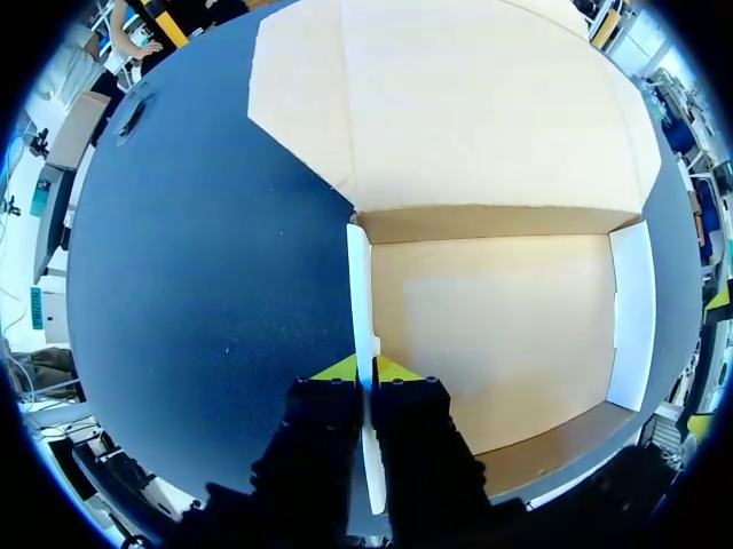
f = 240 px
The camera is separated from point (167,279) by 13.4 cm.
The nearer to the camera, of point (323,277) and point (333,100), is point (333,100).
Of point (204,126) and the box floor near (493,332), the lower depth value goes to the box floor near (493,332).
The distance between the lens and point (490,395) is 11.1 cm.
Comparing point (406,400) and point (321,347), the smaller distance from the camera belongs to point (406,400).
